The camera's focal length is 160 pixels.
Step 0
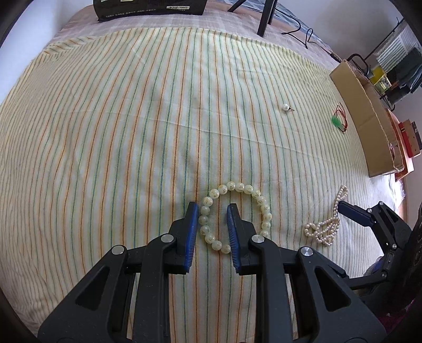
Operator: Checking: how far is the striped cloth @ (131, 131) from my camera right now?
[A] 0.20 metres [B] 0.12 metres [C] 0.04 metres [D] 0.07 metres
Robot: [B] 0.12 metres
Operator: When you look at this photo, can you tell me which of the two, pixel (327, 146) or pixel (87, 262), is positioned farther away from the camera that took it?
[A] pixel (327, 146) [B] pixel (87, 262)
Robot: [A] pixel (327, 146)
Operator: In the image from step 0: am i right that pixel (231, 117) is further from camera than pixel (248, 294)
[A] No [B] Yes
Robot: [B] Yes
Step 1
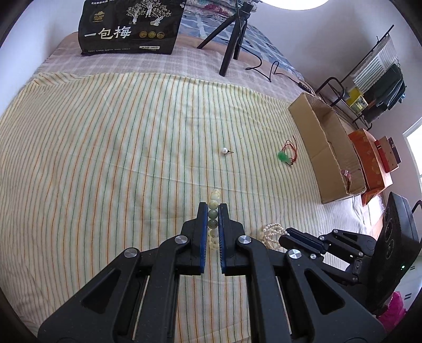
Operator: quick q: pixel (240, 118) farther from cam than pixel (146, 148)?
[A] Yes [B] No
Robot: [A] Yes
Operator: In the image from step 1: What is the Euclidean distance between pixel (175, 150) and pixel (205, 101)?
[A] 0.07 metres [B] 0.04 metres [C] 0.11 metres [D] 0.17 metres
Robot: [C] 0.11 metres
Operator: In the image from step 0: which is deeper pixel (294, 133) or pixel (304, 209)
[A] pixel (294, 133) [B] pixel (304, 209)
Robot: [A] pixel (294, 133)
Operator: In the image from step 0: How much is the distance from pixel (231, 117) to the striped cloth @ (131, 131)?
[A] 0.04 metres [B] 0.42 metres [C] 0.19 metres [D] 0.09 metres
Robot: [D] 0.09 metres
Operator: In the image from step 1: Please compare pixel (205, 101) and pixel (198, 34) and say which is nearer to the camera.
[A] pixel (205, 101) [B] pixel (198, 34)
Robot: [A] pixel (205, 101)
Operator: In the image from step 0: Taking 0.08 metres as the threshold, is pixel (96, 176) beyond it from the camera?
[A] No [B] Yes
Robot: [B] Yes
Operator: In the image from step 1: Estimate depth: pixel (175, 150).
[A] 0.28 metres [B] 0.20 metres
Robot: [B] 0.20 metres
